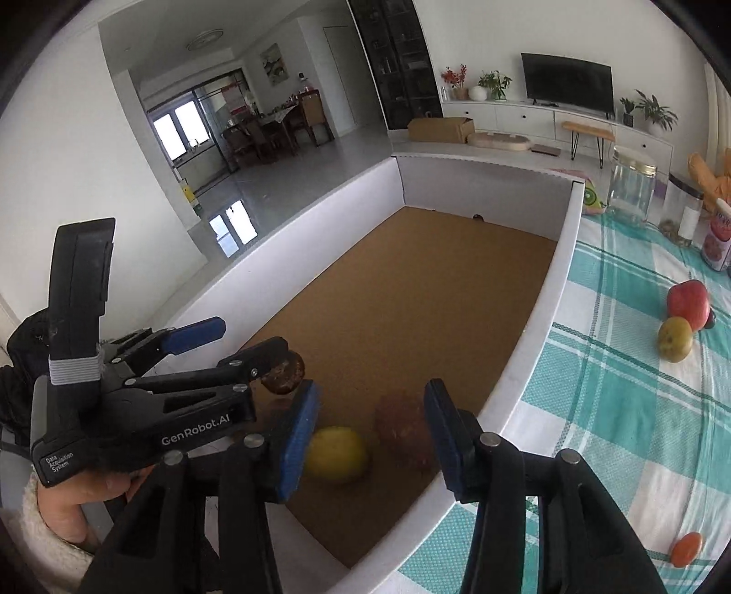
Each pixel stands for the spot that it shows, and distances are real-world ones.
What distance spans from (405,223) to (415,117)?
3.007 m

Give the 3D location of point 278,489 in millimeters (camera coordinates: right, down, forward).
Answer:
(-24, 46, 62)

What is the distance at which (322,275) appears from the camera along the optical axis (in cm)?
38.0

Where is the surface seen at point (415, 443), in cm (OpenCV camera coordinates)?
(3.4, 9.5, 18.9)

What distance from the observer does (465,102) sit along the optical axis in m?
2.059

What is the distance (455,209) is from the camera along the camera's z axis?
40.5cm

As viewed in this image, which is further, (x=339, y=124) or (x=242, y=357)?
(x=339, y=124)

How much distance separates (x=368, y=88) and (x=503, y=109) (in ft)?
8.138

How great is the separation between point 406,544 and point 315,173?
296.2 centimetres

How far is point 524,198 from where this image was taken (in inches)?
12.35

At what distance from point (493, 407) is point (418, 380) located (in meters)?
0.124

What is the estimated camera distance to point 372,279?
35.1cm

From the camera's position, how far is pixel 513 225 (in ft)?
1.159

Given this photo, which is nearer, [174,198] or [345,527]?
[345,527]

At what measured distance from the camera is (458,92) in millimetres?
2106

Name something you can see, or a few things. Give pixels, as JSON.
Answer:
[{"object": "yellow-green fruit", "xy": [675, 339]}, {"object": "red apple", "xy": [688, 304]}, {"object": "checked tablecloth", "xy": [617, 411]}]

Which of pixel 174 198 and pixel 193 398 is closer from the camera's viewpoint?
pixel 193 398

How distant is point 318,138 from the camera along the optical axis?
11.488 ft
